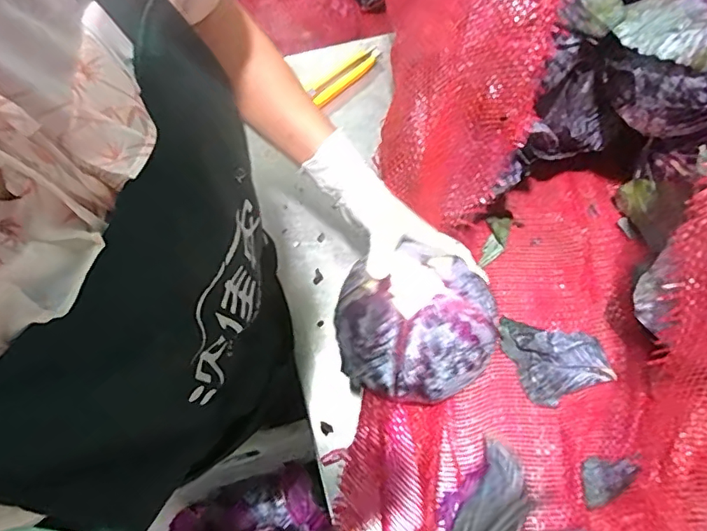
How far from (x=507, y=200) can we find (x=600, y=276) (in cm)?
13.3

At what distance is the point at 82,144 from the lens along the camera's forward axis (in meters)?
0.21

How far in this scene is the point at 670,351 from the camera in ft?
1.36

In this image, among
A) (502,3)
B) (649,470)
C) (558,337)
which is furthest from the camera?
(558,337)

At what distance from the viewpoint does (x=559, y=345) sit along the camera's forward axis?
0.54 meters

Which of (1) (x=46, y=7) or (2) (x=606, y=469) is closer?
(1) (x=46, y=7)

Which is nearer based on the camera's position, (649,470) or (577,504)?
(649,470)

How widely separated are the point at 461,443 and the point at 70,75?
0.43m

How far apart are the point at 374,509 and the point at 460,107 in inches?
14.70

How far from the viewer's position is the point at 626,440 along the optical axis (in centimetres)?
50.2

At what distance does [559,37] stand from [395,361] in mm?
308

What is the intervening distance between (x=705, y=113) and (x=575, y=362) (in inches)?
10.08

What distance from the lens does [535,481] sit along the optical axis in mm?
485

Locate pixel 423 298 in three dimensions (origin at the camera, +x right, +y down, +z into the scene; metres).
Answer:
(0.055, 0.026, 0.411)

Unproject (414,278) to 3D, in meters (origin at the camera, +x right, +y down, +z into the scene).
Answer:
(0.050, 0.011, 0.425)

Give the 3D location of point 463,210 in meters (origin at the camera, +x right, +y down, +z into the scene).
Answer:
(0.106, -0.053, 0.508)

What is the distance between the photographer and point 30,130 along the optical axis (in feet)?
0.66

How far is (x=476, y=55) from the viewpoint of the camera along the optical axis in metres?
0.46

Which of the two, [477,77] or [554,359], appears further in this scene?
[554,359]

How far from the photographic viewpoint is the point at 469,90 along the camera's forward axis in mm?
472

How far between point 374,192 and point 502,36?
172 millimetres

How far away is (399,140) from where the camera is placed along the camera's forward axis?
52.1 cm

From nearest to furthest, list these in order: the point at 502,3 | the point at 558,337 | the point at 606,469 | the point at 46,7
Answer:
the point at 46,7 → the point at 502,3 → the point at 606,469 → the point at 558,337
